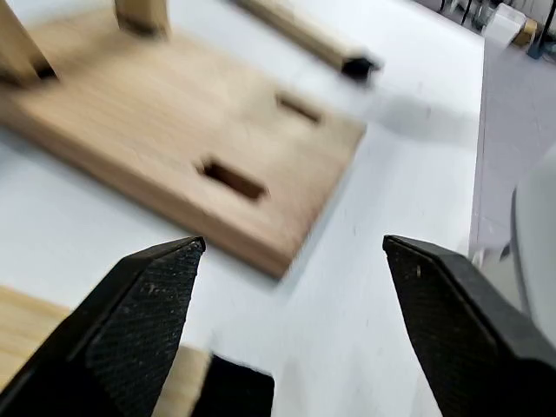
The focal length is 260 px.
1. ok so the point at (302, 176) and the point at (256, 340), which one is further away from the camera in this shot
point at (302, 176)
2. What's the depth to the point at (245, 317)? Report lengths in millimetres. Digits only.
132
3. is the point at (99, 167) closer than 100 mm to the camera
no
4. From the point at (250, 335), how far is the point at (302, 176)? Report lengths in millimetres. Digits only.
94
